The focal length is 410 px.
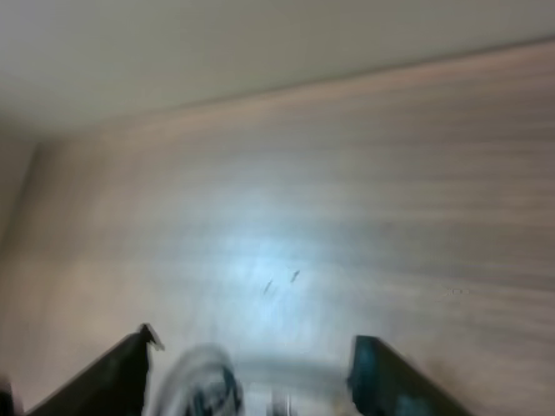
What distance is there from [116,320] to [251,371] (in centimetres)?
25.2

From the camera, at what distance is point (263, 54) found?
19.15 inches

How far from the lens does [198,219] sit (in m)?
0.56

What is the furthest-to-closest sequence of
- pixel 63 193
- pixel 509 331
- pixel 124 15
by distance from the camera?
pixel 63 193
pixel 124 15
pixel 509 331

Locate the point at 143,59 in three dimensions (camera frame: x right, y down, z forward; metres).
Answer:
(-0.184, -0.203, 0.542)

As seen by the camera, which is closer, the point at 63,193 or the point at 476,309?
the point at 476,309

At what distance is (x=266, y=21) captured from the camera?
434 mm

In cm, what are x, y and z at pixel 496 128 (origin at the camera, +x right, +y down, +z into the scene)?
(20.4, -7.5, 38.6)

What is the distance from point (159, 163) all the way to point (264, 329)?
0.33 metres

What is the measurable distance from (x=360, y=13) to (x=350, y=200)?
188 millimetres

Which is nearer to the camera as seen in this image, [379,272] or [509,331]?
[509,331]

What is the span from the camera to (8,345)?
719mm

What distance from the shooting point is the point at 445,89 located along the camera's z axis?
0.42 m

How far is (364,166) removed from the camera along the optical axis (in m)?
0.45

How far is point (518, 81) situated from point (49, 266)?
2.510ft

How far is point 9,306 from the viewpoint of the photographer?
759mm

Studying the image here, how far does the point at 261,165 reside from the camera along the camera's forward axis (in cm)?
52.6

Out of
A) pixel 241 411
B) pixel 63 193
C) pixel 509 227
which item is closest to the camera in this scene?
pixel 509 227

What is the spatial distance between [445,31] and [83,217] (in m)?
0.63

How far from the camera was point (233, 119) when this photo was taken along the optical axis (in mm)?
583

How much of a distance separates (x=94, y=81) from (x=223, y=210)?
0.31m

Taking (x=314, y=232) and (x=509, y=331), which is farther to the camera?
(x=314, y=232)

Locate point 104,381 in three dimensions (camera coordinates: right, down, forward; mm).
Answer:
(-29, 29, 67)
